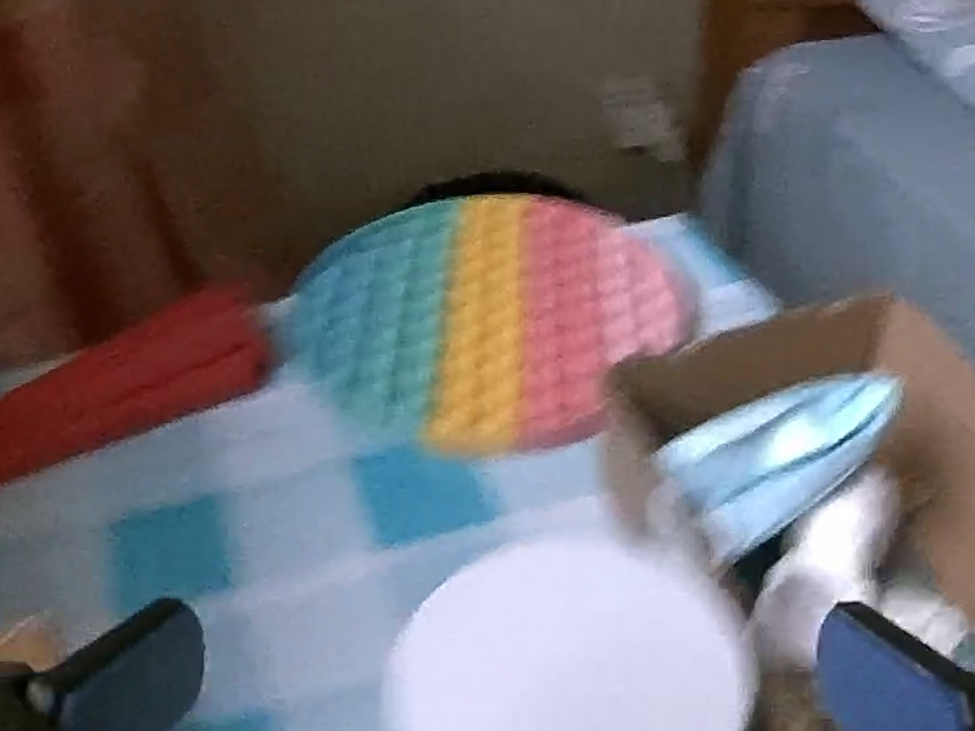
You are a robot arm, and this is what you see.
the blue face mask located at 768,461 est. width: 4 centimeters.
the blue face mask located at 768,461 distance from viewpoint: 31 centimeters.
